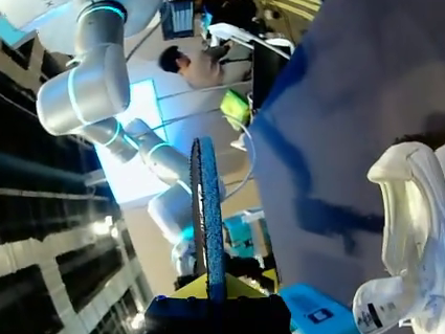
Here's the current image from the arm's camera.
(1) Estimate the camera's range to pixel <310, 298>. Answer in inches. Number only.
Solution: 21.5
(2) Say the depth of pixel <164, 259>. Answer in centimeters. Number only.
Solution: 227.7
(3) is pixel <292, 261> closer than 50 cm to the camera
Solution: no
